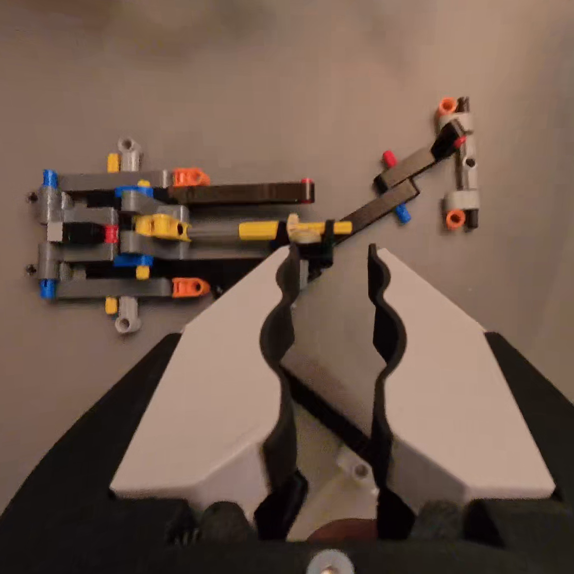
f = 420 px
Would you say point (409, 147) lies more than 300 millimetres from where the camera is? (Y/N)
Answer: N
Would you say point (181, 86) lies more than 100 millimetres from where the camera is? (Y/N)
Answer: Y
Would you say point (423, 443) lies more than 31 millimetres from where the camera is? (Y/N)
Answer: Y
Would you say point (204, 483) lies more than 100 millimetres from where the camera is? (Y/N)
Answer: N
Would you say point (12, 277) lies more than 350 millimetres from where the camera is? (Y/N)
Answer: N
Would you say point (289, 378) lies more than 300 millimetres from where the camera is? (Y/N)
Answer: N
